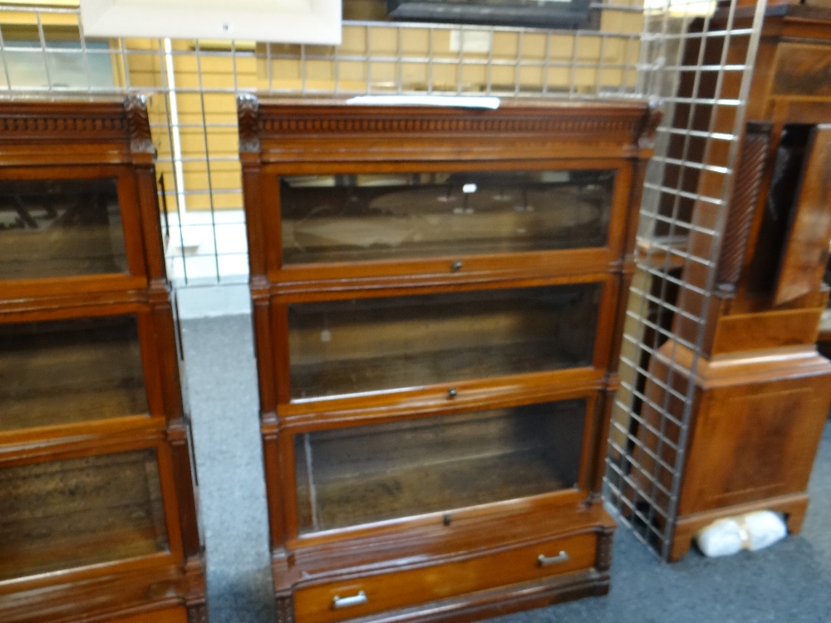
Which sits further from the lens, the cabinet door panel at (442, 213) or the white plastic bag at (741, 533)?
the white plastic bag
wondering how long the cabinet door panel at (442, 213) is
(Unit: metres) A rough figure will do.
0.75 metres
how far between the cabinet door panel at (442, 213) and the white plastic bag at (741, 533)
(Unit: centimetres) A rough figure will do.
133 centimetres
